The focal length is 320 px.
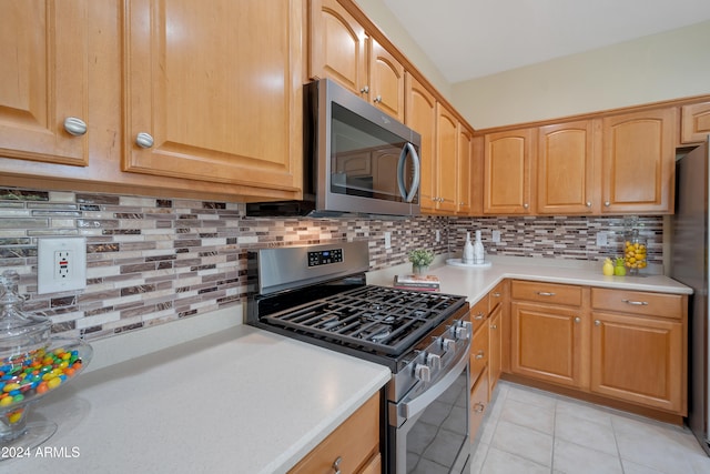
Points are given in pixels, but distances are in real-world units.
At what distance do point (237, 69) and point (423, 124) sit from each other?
1270 mm

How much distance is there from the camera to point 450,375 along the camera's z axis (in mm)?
1161

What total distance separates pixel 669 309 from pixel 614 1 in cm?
201

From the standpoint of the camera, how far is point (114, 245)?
88 centimetres

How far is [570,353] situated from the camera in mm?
2277

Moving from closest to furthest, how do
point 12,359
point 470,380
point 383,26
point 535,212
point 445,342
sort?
point 12,359 → point 445,342 → point 470,380 → point 383,26 → point 535,212

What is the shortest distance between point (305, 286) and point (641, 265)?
2.50 meters

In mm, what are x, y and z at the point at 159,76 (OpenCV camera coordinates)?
(-404, -332, 656)

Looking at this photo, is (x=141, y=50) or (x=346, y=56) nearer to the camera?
(x=141, y=50)

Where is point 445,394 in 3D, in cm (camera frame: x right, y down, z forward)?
(33, 58, 116)

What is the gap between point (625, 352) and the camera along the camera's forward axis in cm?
210

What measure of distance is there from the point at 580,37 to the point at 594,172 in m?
1.07

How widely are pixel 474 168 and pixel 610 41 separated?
139 centimetres

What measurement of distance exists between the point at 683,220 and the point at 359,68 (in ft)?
7.62

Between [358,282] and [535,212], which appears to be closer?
[358,282]

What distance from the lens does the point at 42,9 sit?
0.51 meters

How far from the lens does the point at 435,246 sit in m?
2.96

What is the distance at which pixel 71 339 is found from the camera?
2.35ft

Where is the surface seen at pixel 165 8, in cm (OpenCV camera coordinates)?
(-40, -48, 66)

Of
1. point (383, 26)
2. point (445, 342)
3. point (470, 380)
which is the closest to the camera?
point (445, 342)

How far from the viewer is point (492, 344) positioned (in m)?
2.09

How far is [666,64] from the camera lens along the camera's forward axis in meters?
2.43

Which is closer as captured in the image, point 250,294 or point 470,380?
point 250,294
